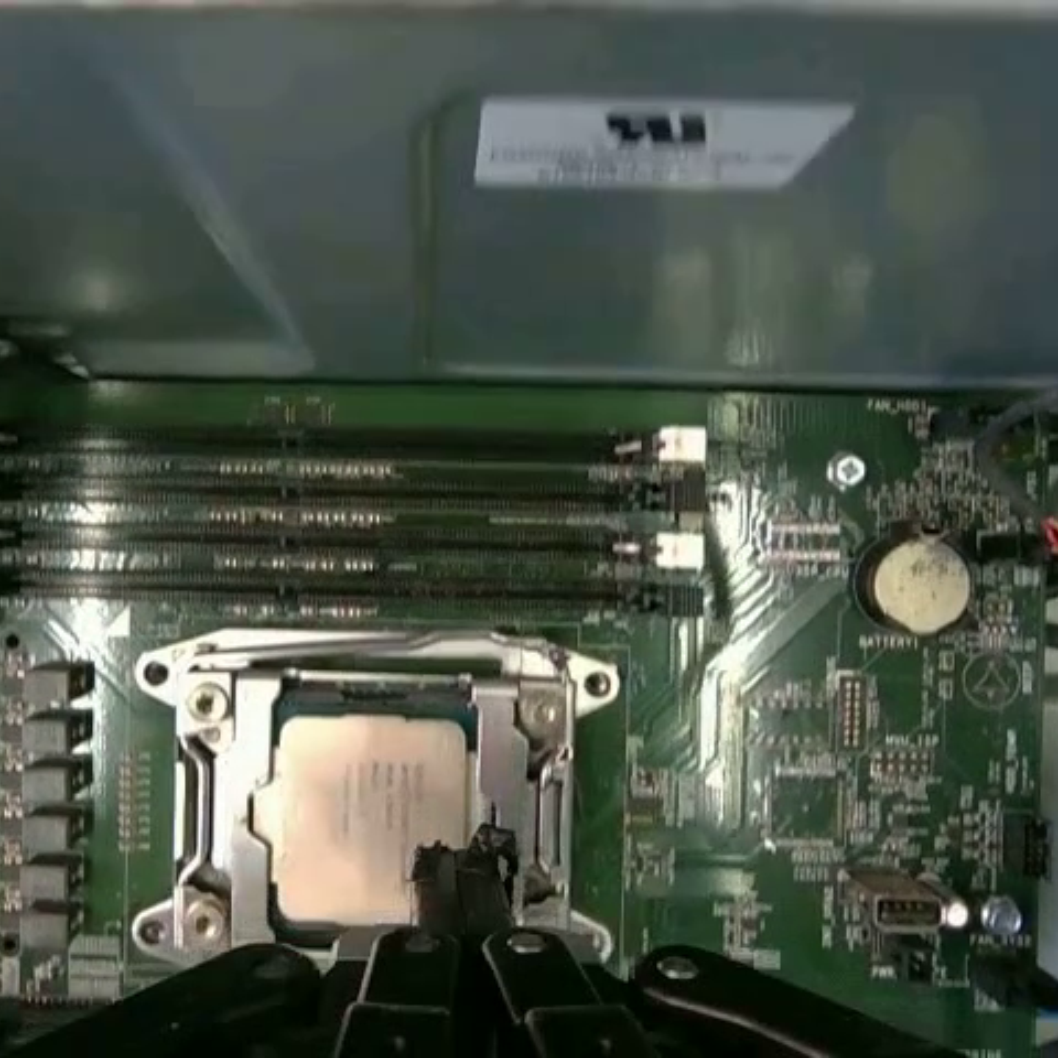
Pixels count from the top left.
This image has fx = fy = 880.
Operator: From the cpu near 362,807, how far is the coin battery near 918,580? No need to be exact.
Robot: 12cm
